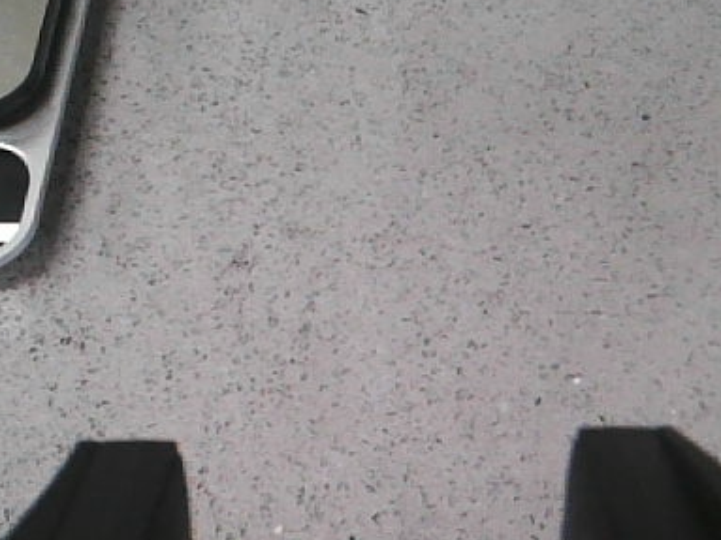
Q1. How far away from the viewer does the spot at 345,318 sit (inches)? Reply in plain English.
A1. The camera sees the spot at 345,318 at a depth of 12.6in.

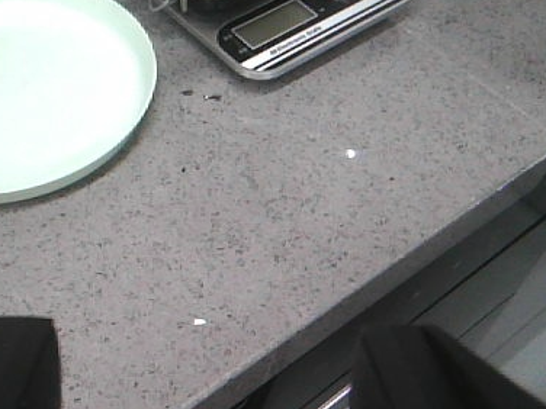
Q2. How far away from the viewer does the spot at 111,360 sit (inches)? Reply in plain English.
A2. The camera sees the spot at 111,360 at a depth of 12.4in.

